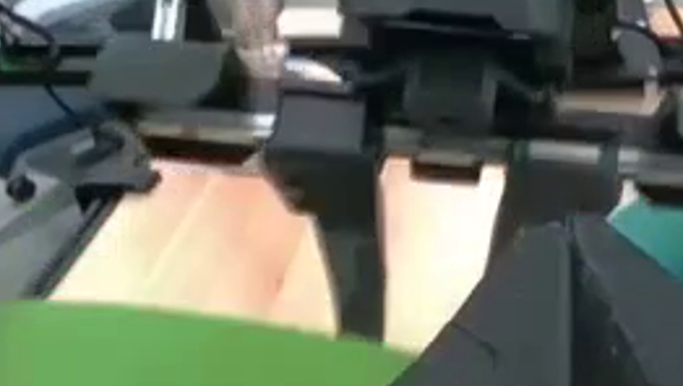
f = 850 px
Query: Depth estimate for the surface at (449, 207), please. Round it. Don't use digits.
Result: Twenty-four inches.
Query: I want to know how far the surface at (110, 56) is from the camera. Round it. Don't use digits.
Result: Nine inches.
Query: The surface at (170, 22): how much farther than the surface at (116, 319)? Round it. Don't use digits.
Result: Twenty-three inches.
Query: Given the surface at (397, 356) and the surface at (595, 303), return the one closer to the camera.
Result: The surface at (595, 303).
